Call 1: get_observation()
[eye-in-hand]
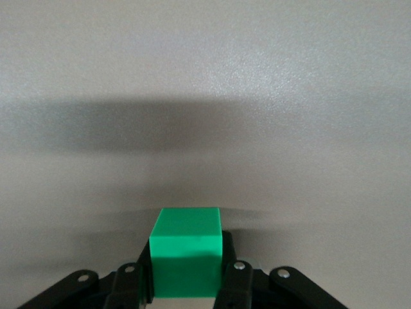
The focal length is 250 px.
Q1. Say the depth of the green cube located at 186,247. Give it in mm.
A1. 121

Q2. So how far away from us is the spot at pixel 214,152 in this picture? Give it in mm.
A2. 140

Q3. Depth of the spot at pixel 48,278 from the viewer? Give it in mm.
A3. 156

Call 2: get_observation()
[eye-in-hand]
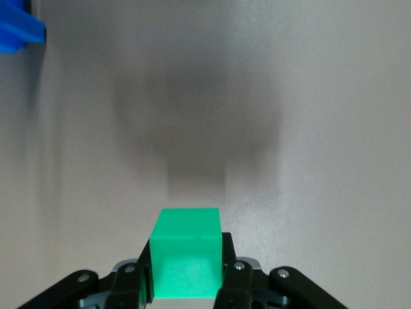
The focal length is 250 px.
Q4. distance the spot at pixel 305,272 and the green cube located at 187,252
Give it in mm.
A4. 144

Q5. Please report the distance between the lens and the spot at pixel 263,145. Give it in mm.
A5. 208

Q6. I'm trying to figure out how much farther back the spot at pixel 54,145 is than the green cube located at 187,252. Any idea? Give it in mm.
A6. 106

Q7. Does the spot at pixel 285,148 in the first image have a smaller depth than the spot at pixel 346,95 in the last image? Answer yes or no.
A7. yes

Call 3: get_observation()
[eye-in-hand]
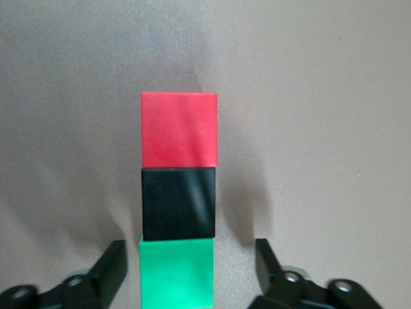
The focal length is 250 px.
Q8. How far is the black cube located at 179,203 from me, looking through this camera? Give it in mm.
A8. 111

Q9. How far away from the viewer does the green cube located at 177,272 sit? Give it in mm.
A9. 113

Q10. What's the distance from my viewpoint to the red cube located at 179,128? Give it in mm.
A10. 108

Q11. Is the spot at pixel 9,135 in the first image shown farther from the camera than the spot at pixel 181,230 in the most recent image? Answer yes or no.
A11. yes

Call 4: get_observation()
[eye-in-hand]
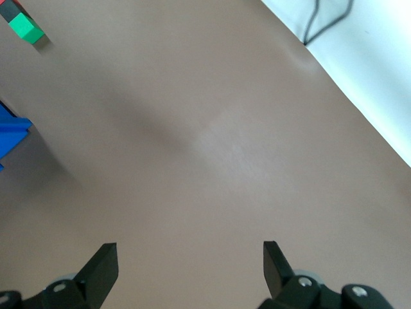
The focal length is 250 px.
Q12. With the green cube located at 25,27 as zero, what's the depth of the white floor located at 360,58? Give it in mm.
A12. 72

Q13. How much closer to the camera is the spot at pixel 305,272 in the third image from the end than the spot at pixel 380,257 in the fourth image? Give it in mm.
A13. 385

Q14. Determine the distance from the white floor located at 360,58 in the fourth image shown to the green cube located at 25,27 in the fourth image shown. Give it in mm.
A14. 704

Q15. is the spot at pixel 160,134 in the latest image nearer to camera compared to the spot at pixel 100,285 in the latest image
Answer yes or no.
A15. no

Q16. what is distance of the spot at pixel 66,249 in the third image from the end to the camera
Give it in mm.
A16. 233

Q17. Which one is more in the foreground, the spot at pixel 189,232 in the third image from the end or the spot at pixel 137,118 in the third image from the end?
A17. spot at pixel 189,232 in the third image from the end

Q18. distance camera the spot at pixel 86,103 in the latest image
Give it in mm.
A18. 539

